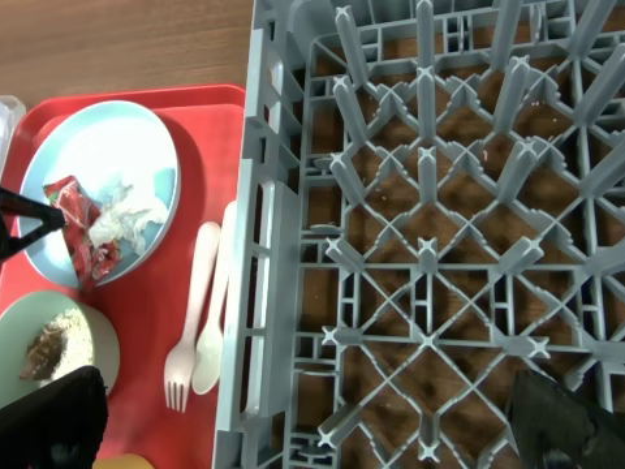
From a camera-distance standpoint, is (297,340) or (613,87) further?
(297,340)

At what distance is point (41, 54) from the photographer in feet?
1.606

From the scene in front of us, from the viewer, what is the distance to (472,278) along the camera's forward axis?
0.295 meters

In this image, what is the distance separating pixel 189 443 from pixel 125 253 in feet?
0.563

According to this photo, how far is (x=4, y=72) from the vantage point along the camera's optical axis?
0.501m

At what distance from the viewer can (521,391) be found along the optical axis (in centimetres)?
9.1

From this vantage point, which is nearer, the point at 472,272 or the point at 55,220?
the point at 472,272

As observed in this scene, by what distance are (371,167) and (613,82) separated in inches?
6.30

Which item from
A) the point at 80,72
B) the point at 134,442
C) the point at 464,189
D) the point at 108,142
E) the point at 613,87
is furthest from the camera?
the point at 80,72

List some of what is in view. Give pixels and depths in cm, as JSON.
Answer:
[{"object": "rack", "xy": [442, 197], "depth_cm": 31.5}]

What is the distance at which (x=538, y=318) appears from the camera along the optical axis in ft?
0.914

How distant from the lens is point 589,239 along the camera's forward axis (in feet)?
0.903

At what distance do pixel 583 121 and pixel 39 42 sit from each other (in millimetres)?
573

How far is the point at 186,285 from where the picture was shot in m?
0.363

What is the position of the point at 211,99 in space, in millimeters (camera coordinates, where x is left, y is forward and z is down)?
(95, 396, -127)

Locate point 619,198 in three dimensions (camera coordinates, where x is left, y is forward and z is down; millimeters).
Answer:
(-205, 282, -24)

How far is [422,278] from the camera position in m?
0.303
